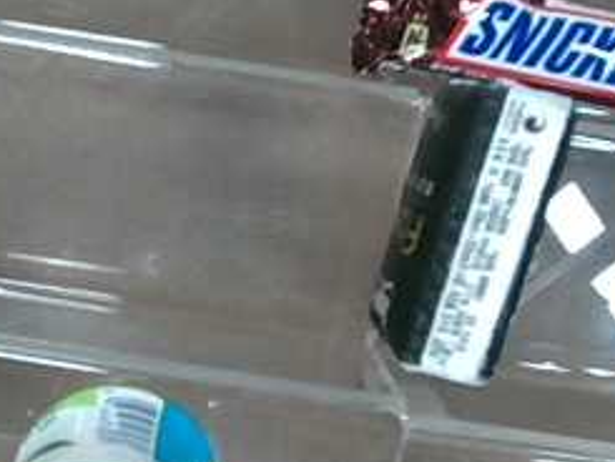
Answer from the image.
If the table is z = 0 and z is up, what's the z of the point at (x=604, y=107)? 4.4 cm.
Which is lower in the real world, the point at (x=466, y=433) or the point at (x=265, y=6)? The point at (x=265, y=6).
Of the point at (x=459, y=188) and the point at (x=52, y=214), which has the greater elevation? The point at (x=459, y=188).
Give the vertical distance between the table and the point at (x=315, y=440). 14.3 cm.
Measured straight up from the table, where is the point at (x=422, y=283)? 13.6 cm.
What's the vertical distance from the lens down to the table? 38.2 cm.
